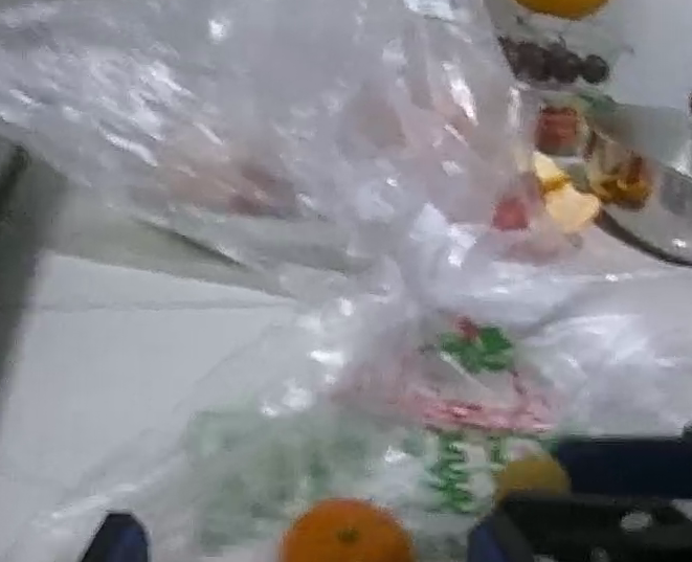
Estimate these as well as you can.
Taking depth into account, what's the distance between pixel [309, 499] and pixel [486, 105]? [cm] approximately 22 centimetres
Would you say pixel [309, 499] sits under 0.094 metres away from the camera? no
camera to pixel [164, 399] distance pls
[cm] approximately 25 centimetres
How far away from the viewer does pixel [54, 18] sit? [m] approximately 0.31 metres
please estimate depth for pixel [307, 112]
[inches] approximately 11 inches
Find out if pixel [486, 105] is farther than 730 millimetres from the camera no
